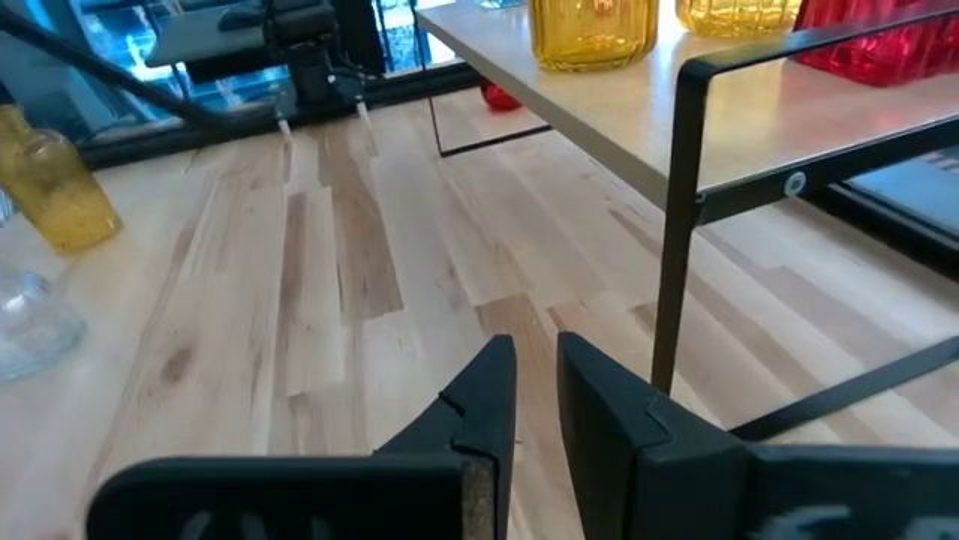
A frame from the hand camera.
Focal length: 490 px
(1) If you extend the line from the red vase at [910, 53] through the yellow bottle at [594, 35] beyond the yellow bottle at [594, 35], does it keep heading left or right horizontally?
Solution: Left
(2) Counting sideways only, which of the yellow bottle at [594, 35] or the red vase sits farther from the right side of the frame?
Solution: The yellow bottle
